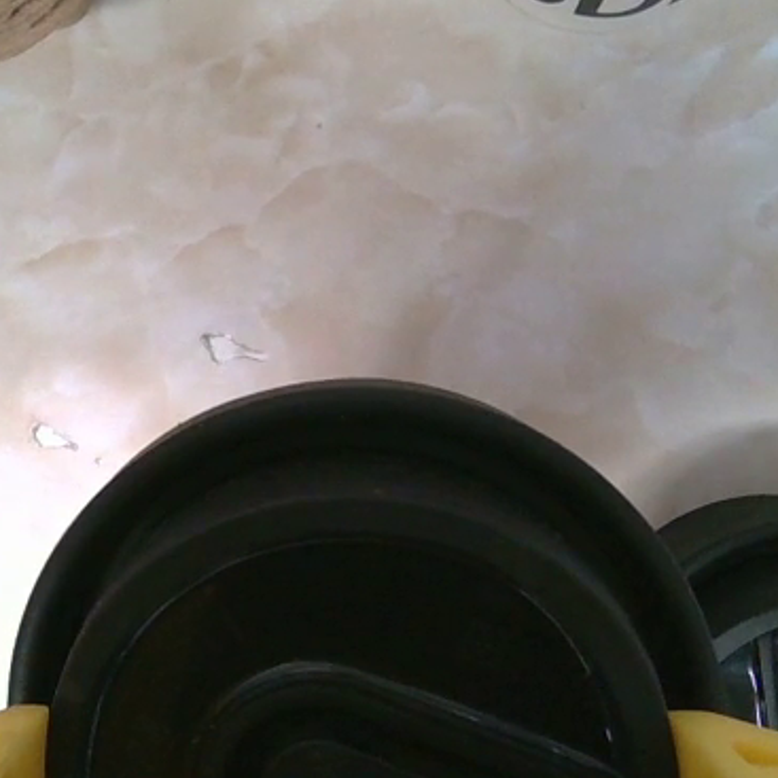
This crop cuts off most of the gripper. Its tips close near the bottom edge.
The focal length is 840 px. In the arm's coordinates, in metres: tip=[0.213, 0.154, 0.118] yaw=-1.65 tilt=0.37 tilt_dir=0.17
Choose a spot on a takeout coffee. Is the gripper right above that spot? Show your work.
Takeout coffee: pixel (359, 666)
Where the gripper would land: (364, 756)
Error right in the image ≈ 0.000 m
Error up in the image ≈ 0.011 m
Image right, in the arm's axes = (cos(yaw), sin(yaw)) = (cos(-1.65), sin(-1.65)) = (-0.079, -0.997)
Image up, in the arm's axes = (-sin(yaw), cos(yaw)) = (0.997, -0.079)
Move = error right × image right + error up × image up = 0.000 × (-0.079, -0.997) + 0.011 × (0.997, -0.079) = (0.011, -0.001) m
Goal = tip + move = (0.213, 0.154) + (0.011, -0.001) = (0.224, 0.153) m
Distance to move = √(0.011² + (-0.001)²) = 0.011 m
Lined up (within 0.02 m)? 0.011 < 0.02, so yes
